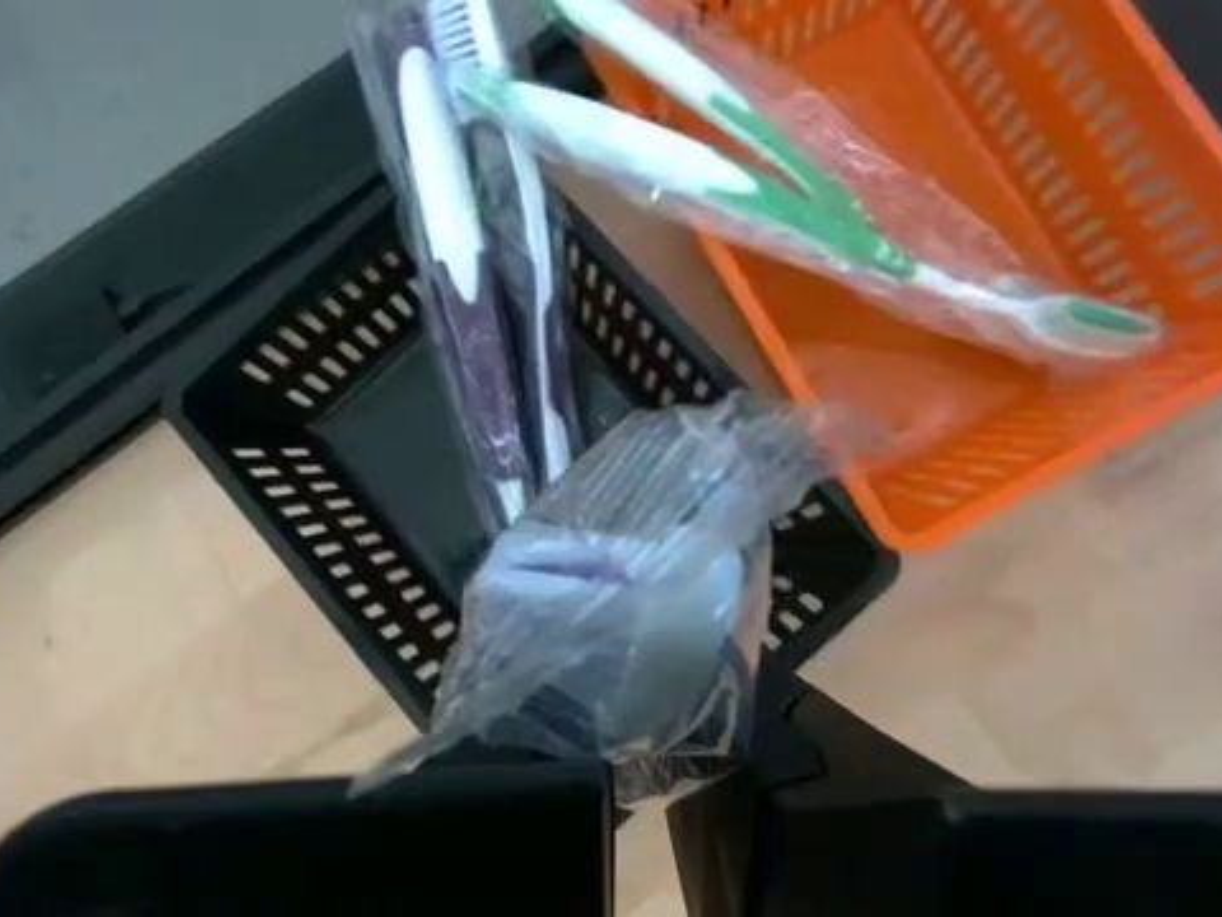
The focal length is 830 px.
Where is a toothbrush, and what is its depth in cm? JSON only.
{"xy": [599, 138], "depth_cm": 18.1}
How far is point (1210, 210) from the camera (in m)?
0.191
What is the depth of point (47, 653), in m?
0.260
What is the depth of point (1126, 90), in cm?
19.8
